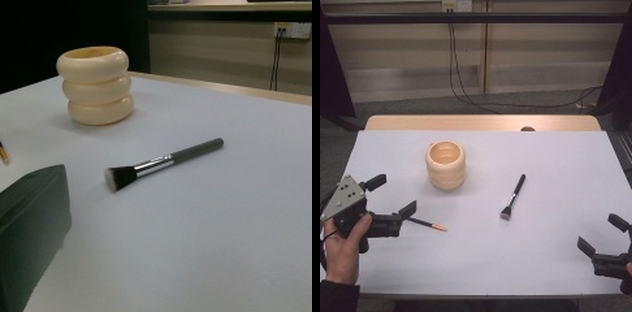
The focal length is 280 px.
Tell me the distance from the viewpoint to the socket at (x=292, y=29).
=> 51.2 inches
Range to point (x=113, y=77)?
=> 15.8 inches
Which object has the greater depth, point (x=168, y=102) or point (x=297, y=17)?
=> point (x=297, y=17)
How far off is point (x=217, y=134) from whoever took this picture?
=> 14.8 inches
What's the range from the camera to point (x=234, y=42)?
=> 58.3 inches
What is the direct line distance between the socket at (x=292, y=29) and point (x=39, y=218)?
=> 60.5 inches
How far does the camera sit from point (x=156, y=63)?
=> 70.9 inches
